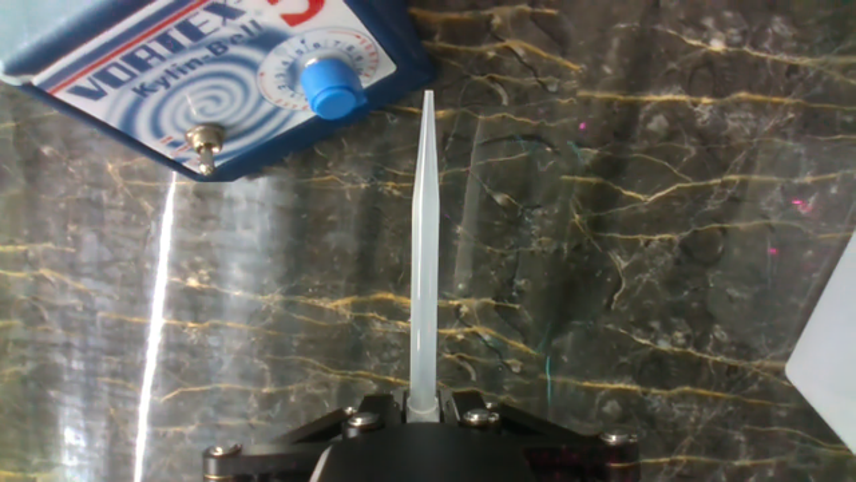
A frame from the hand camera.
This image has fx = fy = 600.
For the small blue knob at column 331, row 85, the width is 2.2 cm.
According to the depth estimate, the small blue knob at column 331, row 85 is 23.2 cm from the camera.
